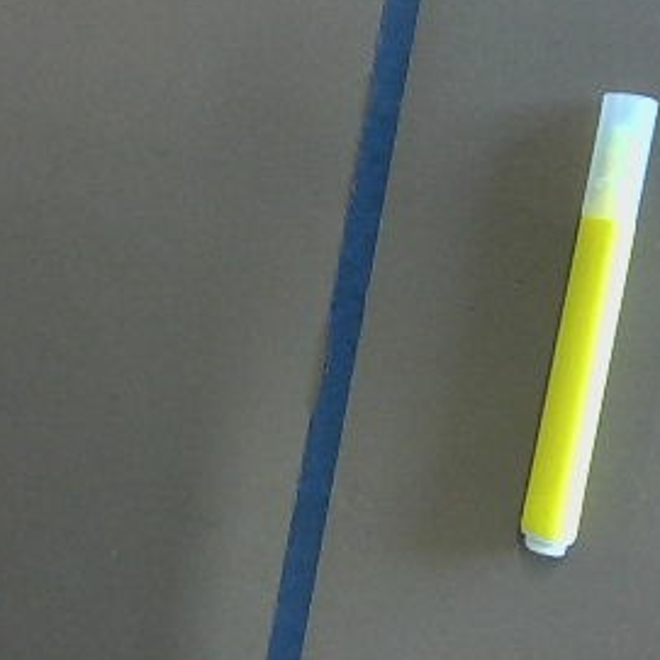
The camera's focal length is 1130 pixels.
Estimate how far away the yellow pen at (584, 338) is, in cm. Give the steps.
Physical span ≈ 13.2 cm
Edge pixels: (543, 553), (631, 97)
Apparent span = √((631 − 543)² + (553 − 97)²) = 464 px
Depth = focal length × physical span ÷ apparent span = 1130 × 13.2 ÷ 464 = 32.1 cm
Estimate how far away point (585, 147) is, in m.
0.327
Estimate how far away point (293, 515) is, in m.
0.334
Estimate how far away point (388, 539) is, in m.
0.334
